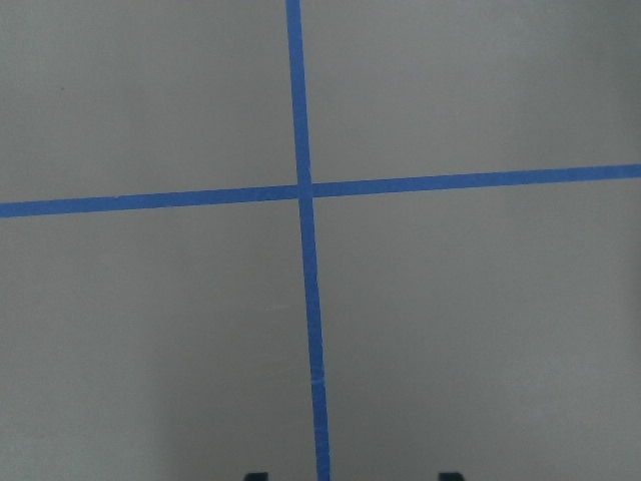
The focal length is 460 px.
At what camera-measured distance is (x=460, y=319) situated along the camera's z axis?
343 millimetres

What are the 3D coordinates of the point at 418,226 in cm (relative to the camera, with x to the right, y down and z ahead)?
(7.1, -1.1, 34.0)

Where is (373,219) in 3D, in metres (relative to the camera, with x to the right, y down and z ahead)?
(0.038, -0.016, 0.338)

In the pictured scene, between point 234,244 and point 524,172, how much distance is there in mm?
218

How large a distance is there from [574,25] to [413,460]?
1.123 feet

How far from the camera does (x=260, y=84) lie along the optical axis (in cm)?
33.2

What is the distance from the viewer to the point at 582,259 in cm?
34.5

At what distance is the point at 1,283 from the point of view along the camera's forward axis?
1.081 ft

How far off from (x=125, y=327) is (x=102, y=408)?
0.061m

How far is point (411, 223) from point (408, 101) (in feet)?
0.291

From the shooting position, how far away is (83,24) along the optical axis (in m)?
0.327

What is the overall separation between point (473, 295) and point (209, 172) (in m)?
0.211

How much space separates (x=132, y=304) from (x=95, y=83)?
0.158m

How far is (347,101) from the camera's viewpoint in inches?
13.19

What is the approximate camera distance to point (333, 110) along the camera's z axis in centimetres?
33.5

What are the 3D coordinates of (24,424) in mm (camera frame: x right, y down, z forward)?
(-213, 131, 333)

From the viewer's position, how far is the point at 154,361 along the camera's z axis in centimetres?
33.5

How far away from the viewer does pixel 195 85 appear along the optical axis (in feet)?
1.084
